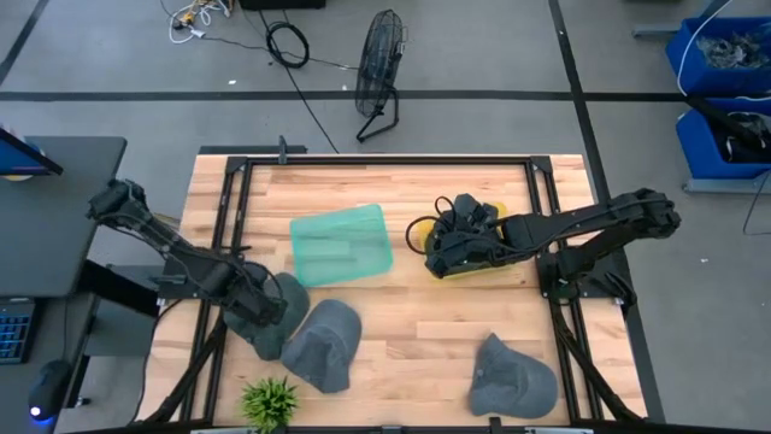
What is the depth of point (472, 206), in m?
0.820
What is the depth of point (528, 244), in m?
0.661
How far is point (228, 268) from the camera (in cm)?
70.4
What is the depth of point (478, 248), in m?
0.684
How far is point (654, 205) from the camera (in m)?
0.679
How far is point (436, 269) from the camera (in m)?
0.792
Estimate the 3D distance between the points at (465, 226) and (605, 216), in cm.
24.6
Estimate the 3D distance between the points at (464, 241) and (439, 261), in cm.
13.0
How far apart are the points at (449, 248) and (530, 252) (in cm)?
13.9
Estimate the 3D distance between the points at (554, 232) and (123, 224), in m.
0.752
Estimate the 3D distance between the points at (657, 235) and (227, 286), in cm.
78.0
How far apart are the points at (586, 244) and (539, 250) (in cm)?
24.2
